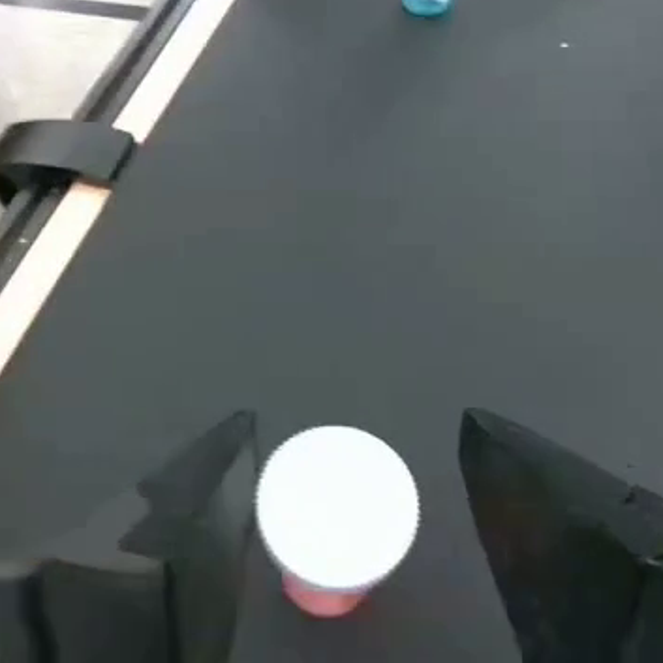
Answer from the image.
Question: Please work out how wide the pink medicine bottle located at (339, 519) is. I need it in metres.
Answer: Probably around 0.026 metres.

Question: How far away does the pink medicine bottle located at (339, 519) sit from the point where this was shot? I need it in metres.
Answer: Its depth is about 0.095 metres.

